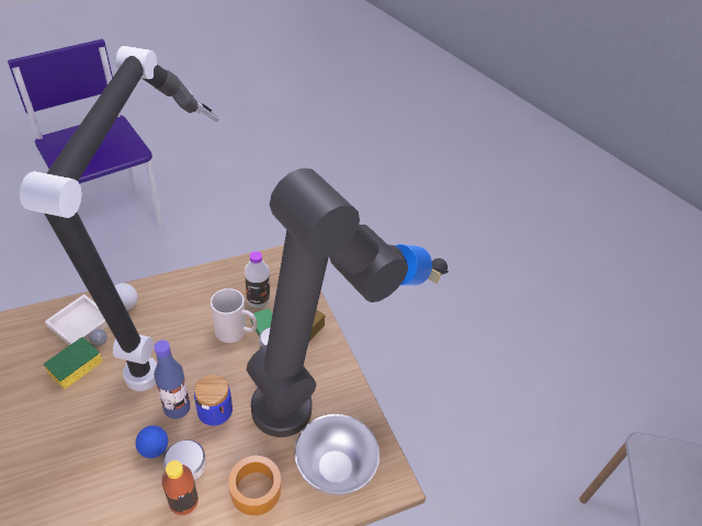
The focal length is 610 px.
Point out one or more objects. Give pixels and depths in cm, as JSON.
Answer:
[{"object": "bowl", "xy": [337, 455], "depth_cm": 130.3}, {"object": "bottle", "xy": [257, 281], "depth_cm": 150.0}, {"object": "mug", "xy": [234, 321], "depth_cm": 143.7}]

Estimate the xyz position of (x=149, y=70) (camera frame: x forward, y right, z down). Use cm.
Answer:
(129.0, -43.4, -41.5)

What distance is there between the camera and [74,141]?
3.239 feet

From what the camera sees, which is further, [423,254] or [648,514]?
[648,514]

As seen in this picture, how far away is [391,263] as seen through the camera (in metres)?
1.11

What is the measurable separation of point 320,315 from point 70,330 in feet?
2.04

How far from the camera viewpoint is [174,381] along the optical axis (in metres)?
1.24

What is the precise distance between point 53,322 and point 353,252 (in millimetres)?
875

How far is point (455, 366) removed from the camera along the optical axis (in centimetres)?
263.7

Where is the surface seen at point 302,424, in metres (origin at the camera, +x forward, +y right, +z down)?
(1.322, -0.107, 0.353)

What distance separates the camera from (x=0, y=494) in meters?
1.19

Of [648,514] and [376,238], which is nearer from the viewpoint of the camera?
[376,238]

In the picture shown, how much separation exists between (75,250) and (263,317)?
1.983 feet

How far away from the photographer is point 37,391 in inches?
53.27

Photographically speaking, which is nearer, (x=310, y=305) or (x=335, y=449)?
(x=310, y=305)

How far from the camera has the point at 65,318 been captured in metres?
1.50

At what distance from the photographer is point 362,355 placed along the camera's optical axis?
2639 mm

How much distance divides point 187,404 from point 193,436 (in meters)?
0.07
